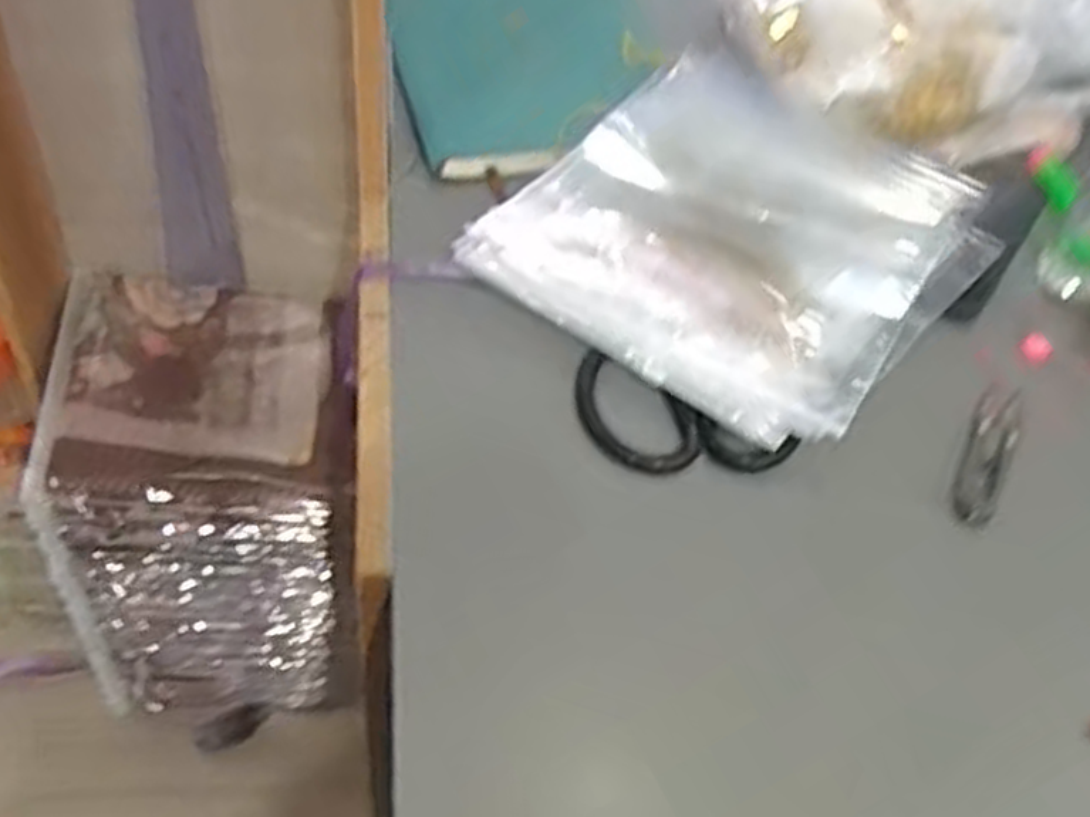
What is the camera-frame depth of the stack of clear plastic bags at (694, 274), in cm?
63.8
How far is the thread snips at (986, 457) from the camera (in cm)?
57.4
